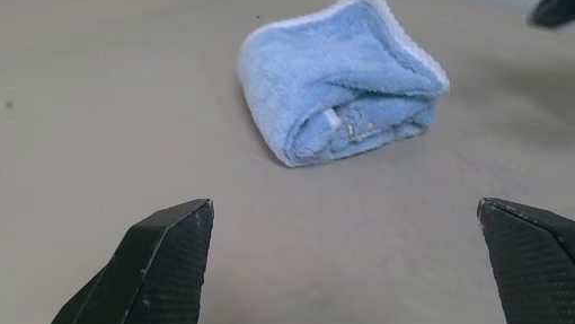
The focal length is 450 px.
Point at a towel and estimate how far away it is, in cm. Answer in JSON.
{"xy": [338, 84], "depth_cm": 26.8}
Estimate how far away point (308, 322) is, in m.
0.19
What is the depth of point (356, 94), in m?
0.28
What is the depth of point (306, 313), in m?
0.20
